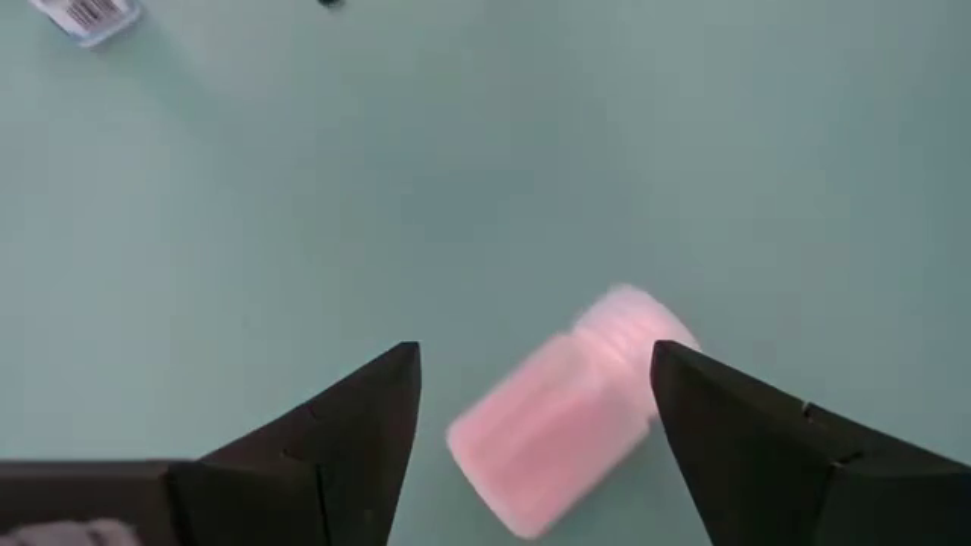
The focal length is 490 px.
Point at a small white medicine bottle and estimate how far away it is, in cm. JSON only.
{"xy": [565, 413], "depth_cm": 12.2}
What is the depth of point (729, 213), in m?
0.16
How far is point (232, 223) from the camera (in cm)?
19.4
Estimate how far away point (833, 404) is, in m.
0.14
